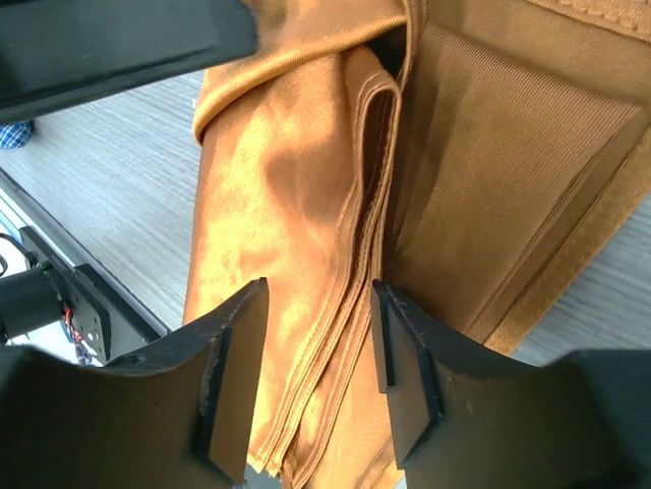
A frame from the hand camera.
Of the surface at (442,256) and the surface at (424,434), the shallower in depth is the surface at (424,434).
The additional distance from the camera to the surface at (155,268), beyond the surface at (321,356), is 11.1 cm.
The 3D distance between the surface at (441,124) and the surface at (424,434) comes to 8.7 cm.
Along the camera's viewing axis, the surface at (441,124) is 12.1 cm out.
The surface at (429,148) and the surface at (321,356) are 9.9 cm apart.
